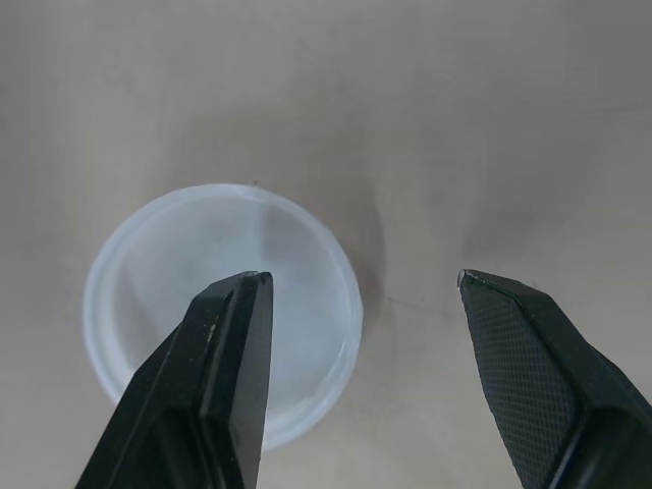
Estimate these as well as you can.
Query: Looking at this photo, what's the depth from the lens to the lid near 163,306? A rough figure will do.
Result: Estimated at 4 inches.
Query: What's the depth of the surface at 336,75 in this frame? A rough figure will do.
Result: Approximately 4 inches.
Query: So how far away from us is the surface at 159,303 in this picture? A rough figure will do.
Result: The depth is 4 inches.
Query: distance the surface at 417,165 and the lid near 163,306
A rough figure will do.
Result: It's about 3 inches.
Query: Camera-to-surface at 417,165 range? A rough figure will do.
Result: 4 inches, roughly.
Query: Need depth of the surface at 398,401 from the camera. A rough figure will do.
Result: 4 inches.
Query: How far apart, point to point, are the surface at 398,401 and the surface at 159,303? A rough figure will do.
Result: Approximately 3 inches.
